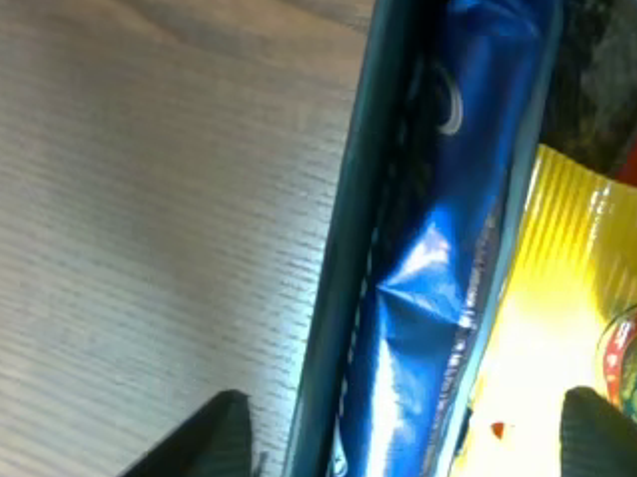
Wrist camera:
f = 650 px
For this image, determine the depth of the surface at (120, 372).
228 mm
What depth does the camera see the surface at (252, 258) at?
196 mm
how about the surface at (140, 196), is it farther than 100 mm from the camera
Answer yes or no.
yes
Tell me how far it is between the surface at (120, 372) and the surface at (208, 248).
60 mm
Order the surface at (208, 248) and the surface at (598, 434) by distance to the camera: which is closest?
the surface at (598, 434)
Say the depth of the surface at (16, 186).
217 mm
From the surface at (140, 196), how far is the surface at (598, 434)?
157 mm
